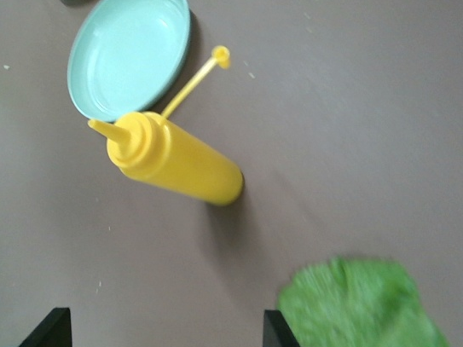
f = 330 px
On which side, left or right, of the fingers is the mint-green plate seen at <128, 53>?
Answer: I'd say left.
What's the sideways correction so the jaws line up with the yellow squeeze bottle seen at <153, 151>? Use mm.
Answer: Roughly 13 mm to the left for the yellow squeeze bottle seen at <153, 151>.
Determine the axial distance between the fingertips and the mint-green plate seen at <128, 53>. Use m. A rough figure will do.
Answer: That'd be 0.31 m.
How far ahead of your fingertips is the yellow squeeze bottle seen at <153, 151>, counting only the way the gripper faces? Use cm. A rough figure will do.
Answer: About 5 cm.
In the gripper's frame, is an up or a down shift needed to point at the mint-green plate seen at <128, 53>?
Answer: In gripper coordinates, pointing straight at the mint-green plate seen at <128, 53> requires the gripper to move up.
